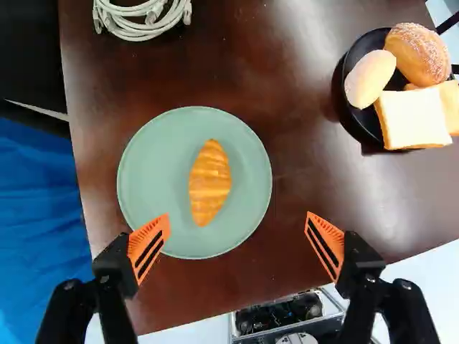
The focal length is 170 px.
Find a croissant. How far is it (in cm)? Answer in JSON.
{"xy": [209, 183], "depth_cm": 26.1}
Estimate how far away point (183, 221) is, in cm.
29.3
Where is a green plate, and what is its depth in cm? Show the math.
Pixel: (144, 172)
Edge pixels: (120, 208), (268, 157)
Span in pixels = sqrt((268 - 120)^2 + (208 - 157)^2) = 157 px
Physical span ≈ 25.9 cm
Distance = focal length * physical span / span in pixels = 170 * 25.9 / 157 = 28.0 cm
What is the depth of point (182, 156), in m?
0.300
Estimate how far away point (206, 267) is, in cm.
29.5
